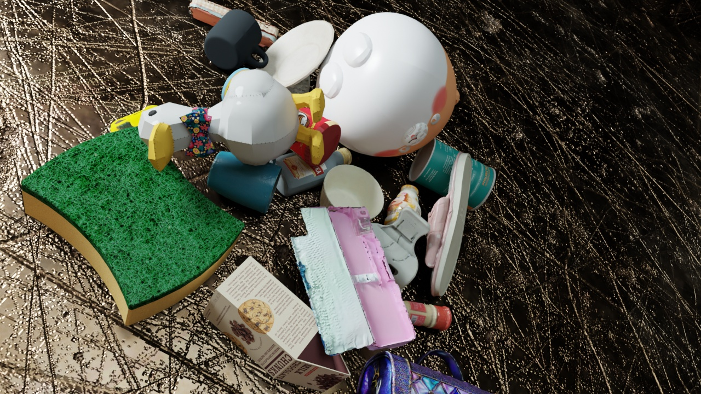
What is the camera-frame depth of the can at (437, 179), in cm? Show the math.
Edges: (416, 154), (491, 192)
Real size parallel to the image plane: about 17.2 cm
Apparent size = sqrt((491 - 416)^2 + (192 - 154)^2) = 84 px
Focal length: about 500 px
Depth = focal length * real size / apparent size = 500 * 17.2 / 84 = 102.4 cm
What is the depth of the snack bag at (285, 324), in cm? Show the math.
Edges: (224, 280), (339, 383)
Real size parallel to the image plane: about 21.5 cm
Apparent size = sqrt((339 - 224)^2 + (383 - 280)^2) = 154 px
Depth = focal length * real size / apparent size = 500 * 21.5 / 154 = 69.8 cm
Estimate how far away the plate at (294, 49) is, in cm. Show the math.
Edges: (329, 23), (273, 78)
Real size parallel to the image plane: about 15.4 cm
Apparent size = sqrt((329 - 273)^2 + (78 - 23)^2) = 78 px
Depth = focal length * real size / apparent size = 500 * 15.4 / 78 = 98.7 cm
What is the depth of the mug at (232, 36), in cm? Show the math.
Edges: (204, 51), (264, 51)
Real size parallel to the image plane: about 11.8 cm
Apparent size = 264 - 204 = 60 px
Depth = focal length * real size / apparent size = 500 * 11.8 / 60 = 98.3 cm
